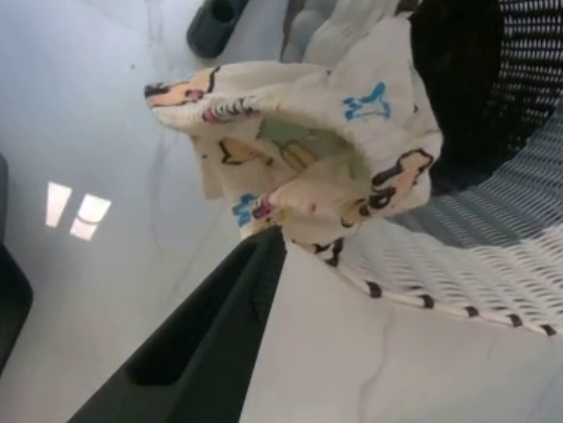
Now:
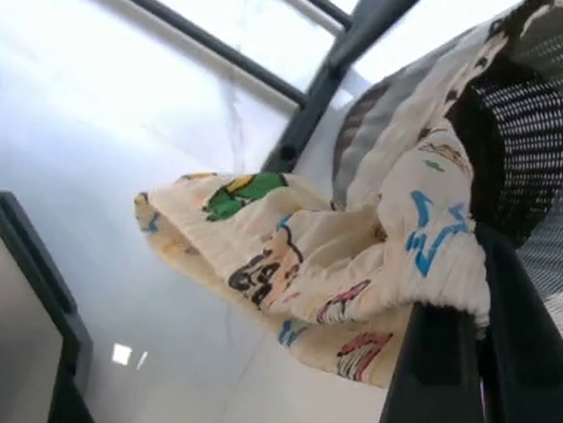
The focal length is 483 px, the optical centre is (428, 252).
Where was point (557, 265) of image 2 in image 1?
[556, 188]
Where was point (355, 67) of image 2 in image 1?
out of view
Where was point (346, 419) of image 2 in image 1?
[308, 336]
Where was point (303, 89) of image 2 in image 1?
out of view
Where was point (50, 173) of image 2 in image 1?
out of view
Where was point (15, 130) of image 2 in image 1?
out of view
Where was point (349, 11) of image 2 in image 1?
out of view
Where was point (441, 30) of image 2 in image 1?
out of view
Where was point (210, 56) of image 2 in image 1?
out of view
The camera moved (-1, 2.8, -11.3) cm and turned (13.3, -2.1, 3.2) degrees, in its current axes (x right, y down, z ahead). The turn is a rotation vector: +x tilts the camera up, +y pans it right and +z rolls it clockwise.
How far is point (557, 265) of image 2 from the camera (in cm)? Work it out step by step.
Same point in image 1: (556, 188)
Lens distortion: small
Without the rotation = (556, 188) rotated by (-13.3, 2.1, -3.2) degrees = (574, 293)
Parallax in y = 293 − 265 = 28 px
Pixels from centre = 293 − 252 = 41 px
Depth = (focal length × move down − pixels from centre × move ahead) / parallax = (483 × 2.8 − 41 × (-11.3)) / 28 = (1352.4 − (-463.3)) / 28 = 1815.7 / 28 = 64.8 cm
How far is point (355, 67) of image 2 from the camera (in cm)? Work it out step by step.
Same point in image 1: out of view, so can't triangulate
Depth by eye ≈ 76.2 cm
